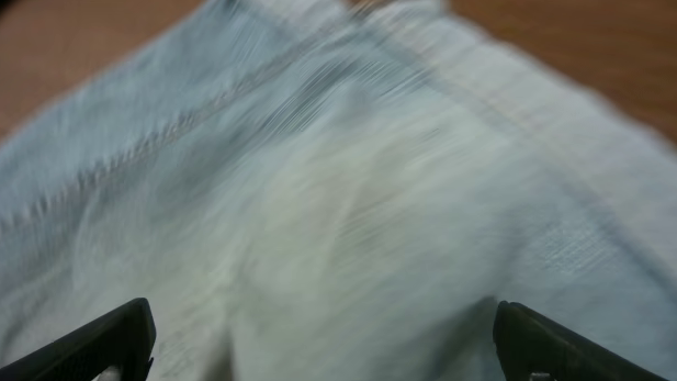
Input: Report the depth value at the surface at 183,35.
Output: About 206 mm
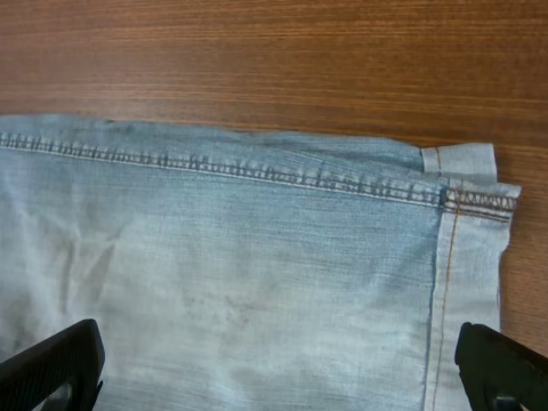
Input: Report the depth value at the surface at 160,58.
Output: About 257 mm
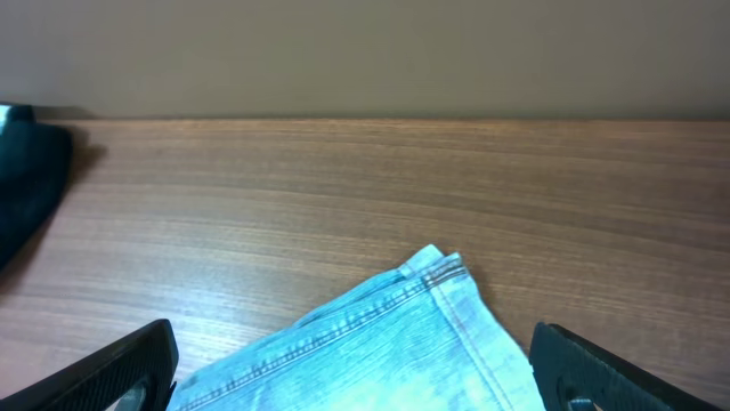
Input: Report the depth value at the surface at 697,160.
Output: About 303 mm
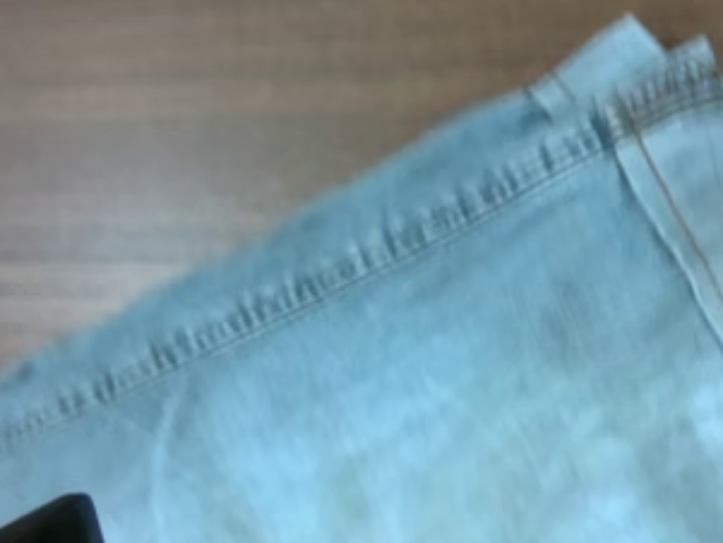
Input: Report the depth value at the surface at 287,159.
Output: About 259 mm
